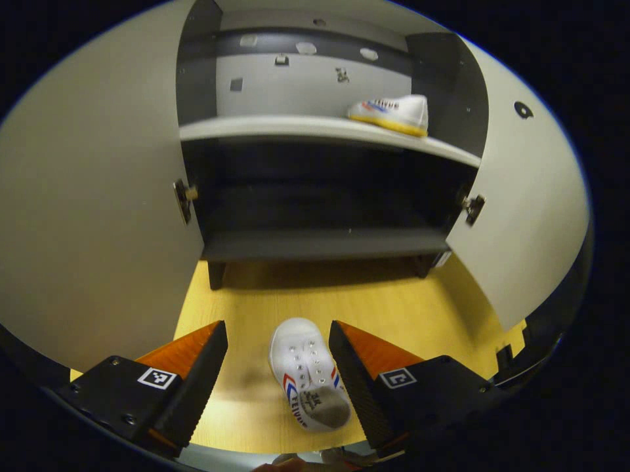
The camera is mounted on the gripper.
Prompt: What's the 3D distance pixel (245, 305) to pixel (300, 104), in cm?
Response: 48.0 cm

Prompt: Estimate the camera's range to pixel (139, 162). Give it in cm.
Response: 12.1 cm

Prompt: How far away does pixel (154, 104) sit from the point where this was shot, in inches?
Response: 4.5 in

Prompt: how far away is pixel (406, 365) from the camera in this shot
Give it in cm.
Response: 7.9 cm

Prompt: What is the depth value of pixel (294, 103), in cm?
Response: 37.3 cm

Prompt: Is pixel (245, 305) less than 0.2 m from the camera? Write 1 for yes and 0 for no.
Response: 0

